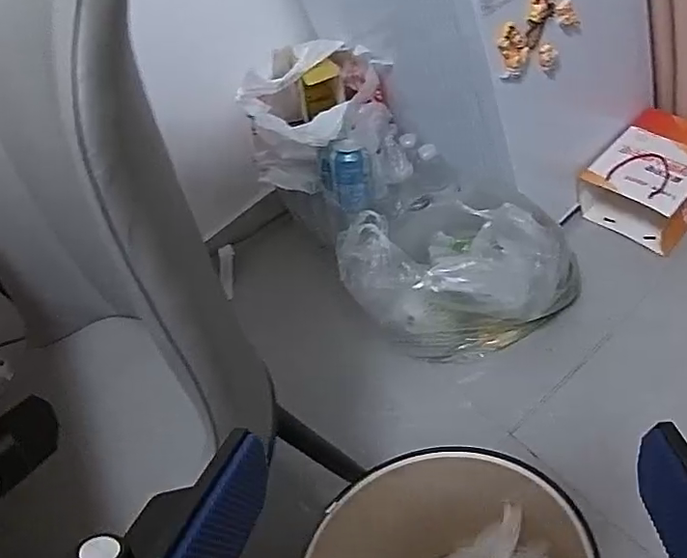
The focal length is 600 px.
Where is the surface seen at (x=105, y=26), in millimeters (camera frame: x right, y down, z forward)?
(-166, -166, 352)

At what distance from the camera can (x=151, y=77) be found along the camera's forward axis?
1.11m

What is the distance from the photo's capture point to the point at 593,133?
1.02m

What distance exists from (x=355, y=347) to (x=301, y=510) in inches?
12.75

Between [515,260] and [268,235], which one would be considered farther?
[268,235]

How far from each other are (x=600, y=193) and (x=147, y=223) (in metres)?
0.88

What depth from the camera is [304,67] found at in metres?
1.10

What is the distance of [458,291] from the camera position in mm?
889

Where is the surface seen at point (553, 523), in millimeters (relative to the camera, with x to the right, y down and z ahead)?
(167, 205, 440)

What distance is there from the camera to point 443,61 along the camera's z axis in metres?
0.89

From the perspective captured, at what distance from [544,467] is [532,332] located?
0.25 m

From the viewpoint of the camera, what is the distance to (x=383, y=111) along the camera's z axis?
41.78 inches

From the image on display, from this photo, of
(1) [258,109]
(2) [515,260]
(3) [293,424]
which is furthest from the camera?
(1) [258,109]

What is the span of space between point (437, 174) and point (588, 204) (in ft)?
0.99

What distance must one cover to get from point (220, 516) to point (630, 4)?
1.12 m

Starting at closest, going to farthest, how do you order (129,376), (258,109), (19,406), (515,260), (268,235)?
(19,406) → (129,376) → (515,260) → (258,109) → (268,235)

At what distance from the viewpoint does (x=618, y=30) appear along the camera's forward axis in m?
0.92

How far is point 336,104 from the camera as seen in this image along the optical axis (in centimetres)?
111.8

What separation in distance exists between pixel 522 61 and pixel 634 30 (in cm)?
32.5

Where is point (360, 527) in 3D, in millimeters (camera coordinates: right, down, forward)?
(9, 221, 497)

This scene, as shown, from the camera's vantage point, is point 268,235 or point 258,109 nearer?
point 258,109

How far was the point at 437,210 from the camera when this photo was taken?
97.0cm

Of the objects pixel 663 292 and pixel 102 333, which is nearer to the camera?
pixel 102 333
